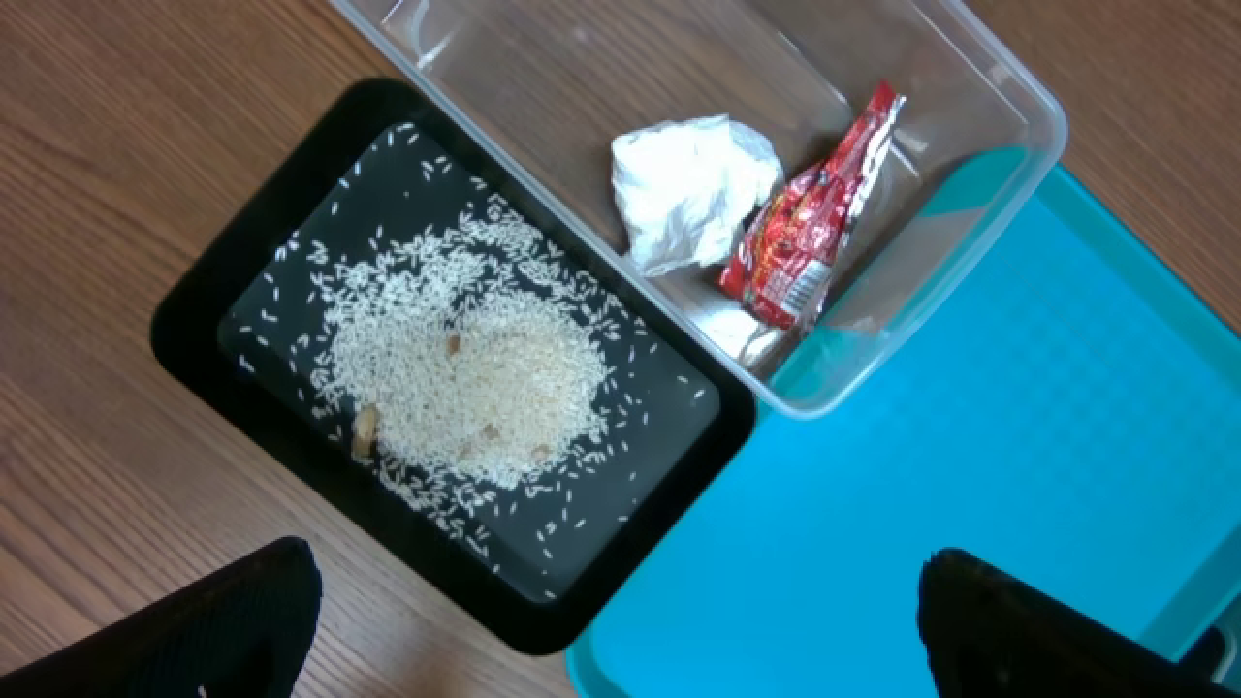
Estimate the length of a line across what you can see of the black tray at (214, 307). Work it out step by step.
True span ~ 27.8 cm
Opposite edges: (254, 198), (655, 544)
Apparent span = sqrt((655 - 254)**2 + (544 - 198)**2) = 530 px
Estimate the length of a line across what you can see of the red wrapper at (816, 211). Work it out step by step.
True span ~ 13.5 cm
Opposite edges: (757, 316), (889, 85)
Apparent span = sqrt((889 - 757)**2 + (316 - 85)**2) = 266 px
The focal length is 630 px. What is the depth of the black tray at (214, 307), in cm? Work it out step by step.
Distance = focal length * true span / apparent span = 630 * 27.8 / 530 = 33.0 cm
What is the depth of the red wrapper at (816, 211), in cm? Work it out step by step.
Distance = focal length * true span / apparent span = 630 * 13.5 / 266 = 32.0 cm
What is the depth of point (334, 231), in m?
0.35
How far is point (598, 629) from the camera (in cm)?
36.6
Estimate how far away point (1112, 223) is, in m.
0.36
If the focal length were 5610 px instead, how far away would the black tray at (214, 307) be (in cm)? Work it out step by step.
Distance = focal length * true span / apparent span = 5610 * 27.8 / 530 = 294.3 cm
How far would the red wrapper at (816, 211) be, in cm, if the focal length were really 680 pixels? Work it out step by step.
Distance = focal length * true span / apparent span = 680 * 13.5 / 266 = 34.5 cm
